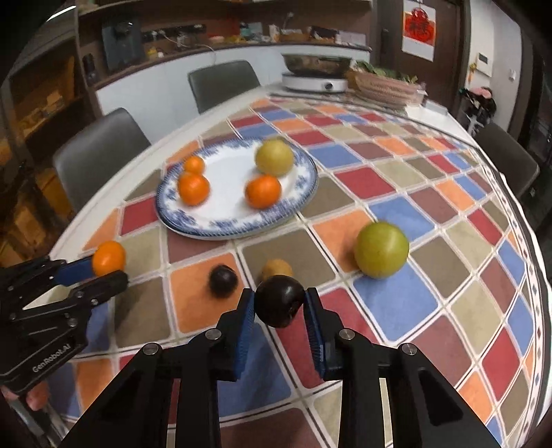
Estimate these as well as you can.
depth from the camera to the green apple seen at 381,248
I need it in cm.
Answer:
15.1 cm
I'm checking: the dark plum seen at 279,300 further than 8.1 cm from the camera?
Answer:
yep
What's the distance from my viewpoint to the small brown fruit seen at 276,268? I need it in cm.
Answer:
16.3 cm
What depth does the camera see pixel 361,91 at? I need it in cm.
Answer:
55.9 cm
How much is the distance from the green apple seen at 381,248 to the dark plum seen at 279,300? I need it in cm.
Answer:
9.3 cm
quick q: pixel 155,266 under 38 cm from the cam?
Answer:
yep
